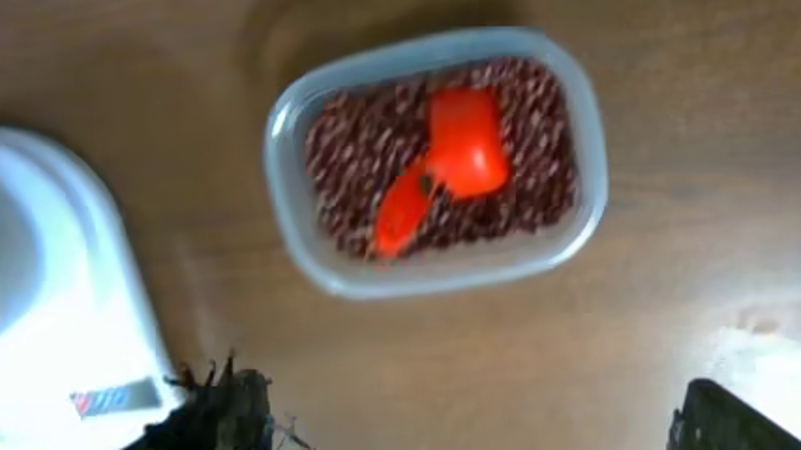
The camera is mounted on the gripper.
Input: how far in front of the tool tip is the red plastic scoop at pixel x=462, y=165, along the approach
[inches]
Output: 8.0 inches
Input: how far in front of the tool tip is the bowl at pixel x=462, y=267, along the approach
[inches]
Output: 7.4 inches
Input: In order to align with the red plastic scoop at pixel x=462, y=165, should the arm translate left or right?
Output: left
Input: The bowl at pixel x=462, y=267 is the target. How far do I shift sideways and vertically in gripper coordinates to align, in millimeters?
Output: left by 10 millimeters and down by 94 millimeters
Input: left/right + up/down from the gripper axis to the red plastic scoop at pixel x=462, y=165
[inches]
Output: left by 0.4 inches and down by 1.8 inches
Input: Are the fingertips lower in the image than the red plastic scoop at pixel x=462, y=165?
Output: yes
